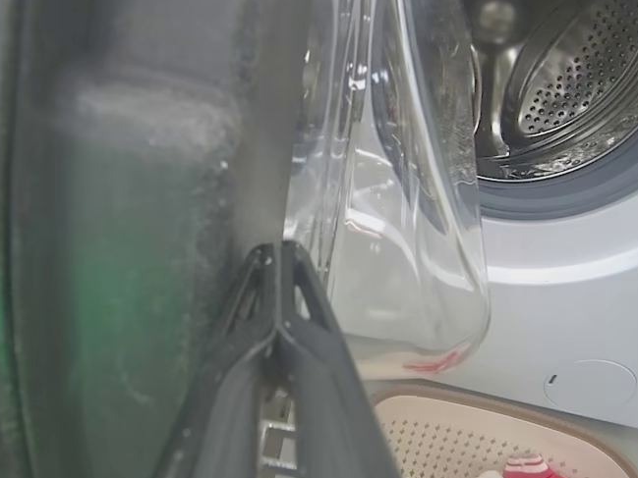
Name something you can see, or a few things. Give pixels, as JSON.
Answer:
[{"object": "door", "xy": [104, 182]}]

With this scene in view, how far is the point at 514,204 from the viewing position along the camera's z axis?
0.584 metres

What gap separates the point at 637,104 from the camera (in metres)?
0.535

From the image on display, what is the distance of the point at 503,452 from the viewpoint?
1.921ft

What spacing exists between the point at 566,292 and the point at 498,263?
0.087 meters

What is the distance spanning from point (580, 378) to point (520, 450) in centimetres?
17.0

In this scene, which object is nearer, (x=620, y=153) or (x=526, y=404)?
(x=620, y=153)

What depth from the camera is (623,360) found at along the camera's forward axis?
65.1 cm

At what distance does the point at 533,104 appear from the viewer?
0.881m

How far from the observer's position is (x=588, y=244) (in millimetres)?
587

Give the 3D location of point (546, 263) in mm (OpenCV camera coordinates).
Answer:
(277, 30, 609)

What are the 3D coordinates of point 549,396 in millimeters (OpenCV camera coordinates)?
(328, 226, 713)

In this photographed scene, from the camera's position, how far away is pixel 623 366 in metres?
0.656

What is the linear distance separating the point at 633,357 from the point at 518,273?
19.6cm

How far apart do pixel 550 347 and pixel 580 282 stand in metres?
0.114

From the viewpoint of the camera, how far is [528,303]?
63.1 cm
